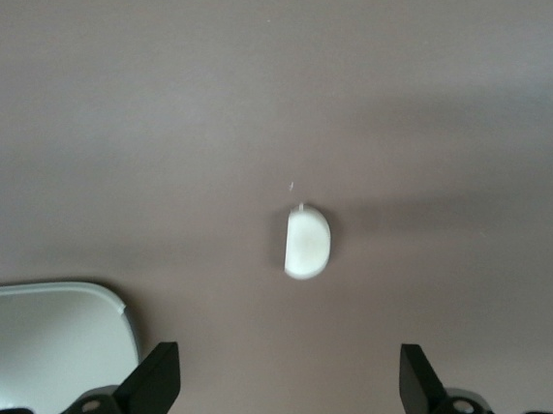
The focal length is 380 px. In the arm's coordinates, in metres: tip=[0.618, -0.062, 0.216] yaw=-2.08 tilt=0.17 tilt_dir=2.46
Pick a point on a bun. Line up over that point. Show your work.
Bun: pixel (307, 243)
Going straight down, the gripper lands at: (307, 241)
Gap right in the picture: about 0.001 m
Gap up in the picture: about -0.002 m
Picture right, in the arm's axes = (cos(yaw), sin(yaw)) = (cos(-2.08), sin(-2.08)) = (-0.487, -0.873)
Picture up, in the arm's axes = (-sin(yaw), cos(yaw)) = (0.873, -0.487)
Move = gap right * picture right + gap up * picture up = 0.001 * (-0.487, -0.873) + (-0.002) * (0.873, -0.487) = (-0.002, 0.000) m
New position = tip + move = (0.618, -0.062) + (-0.002, 0.000) = (0.616, -0.062) m
Distance to move = sqrt((-0.002)^2 + 0.000^2) = 0.002 m
Lined up before the move (within 0.02 m)? 0.002 < 0.02, so yes
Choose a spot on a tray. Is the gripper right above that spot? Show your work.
Tray: pixel (58, 341)
Going straight down, the gripper lands at: (307, 241)
Gap right in the picture: about -0.243 m
Gap up in the picture: about -0.093 m
Picture right, in the arm's axes = (cos(yaw), sin(yaw)) = (cos(-2.08), sin(-2.08)) = (-0.487, -0.873)
Picture up, in the arm's axes = (-sin(yaw), cos(yaw)) = (0.873, -0.487)
Move = gap right * picture right + gap up * picture up = -0.243 * (-0.487, -0.873) + (-0.093) * (0.873, -0.487) = (0.037, 0.257) m
New position = tip + move = (0.618, -0.062) + (0.037, 0.257) = (0.655, 0.195) m
Distance to move = sqrt(0.037^2 + 0.257^2) = 0.260 m
Lined up (within 0.02 m)? 0.260 >= 0.02, so no
